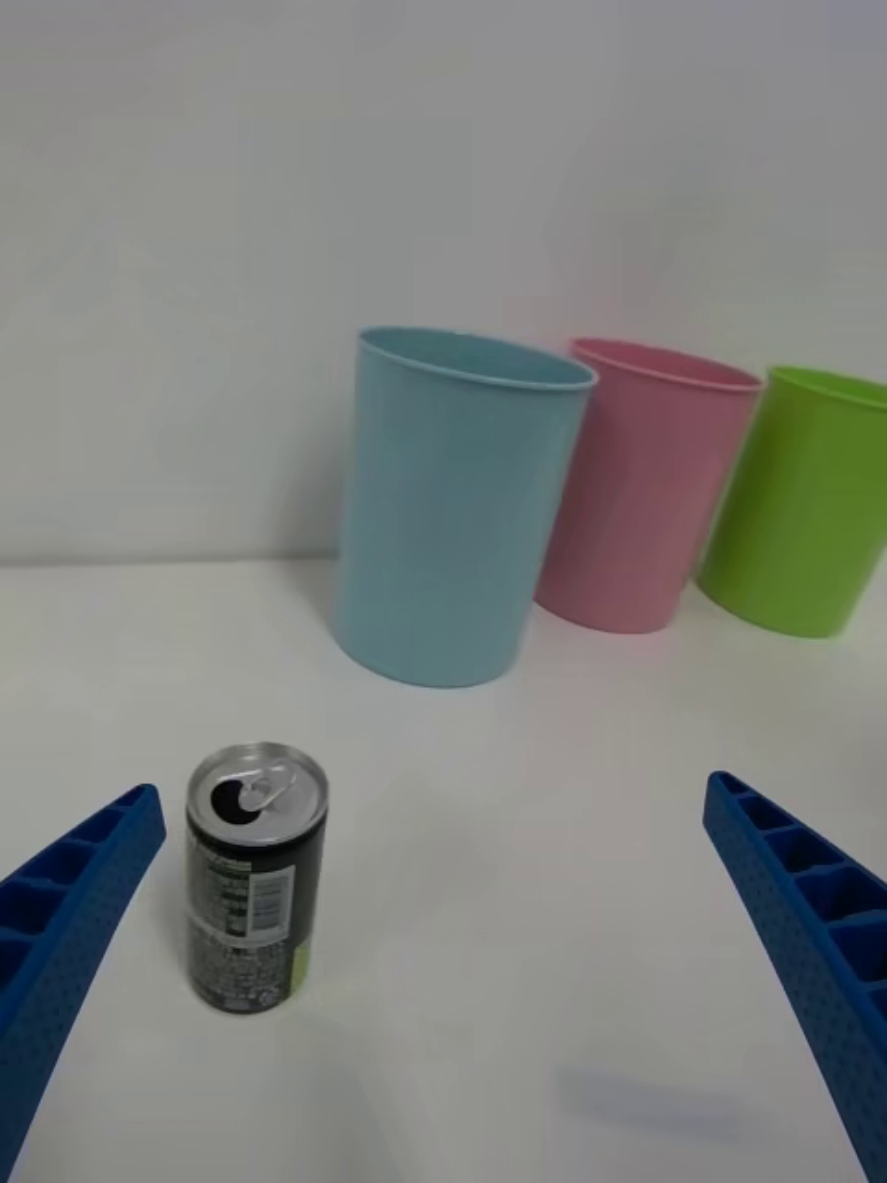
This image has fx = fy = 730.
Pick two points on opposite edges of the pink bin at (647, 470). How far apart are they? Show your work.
Actual size ~ 26.7 cm
Edges: (613, 632), (669, 351)
Apparent size = sqrt((669 - 613)**2 + (632 - 351)**2) = 287 px
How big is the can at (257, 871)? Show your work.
Actual size ~ 11.1 cm
Edges: (257, 743), (257, 1012)
Apparent size = 1012 - 743 = 269 px
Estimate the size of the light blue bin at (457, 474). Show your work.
Actual size ~ 26.6 cm
Edges: (398, 679), (483, 339)
Apparent size = sqrt((483 - 398)**2 + (679 - 339)**2) = 350 px
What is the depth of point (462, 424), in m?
0.426
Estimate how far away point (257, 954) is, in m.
0.278
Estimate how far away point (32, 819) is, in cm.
36.8
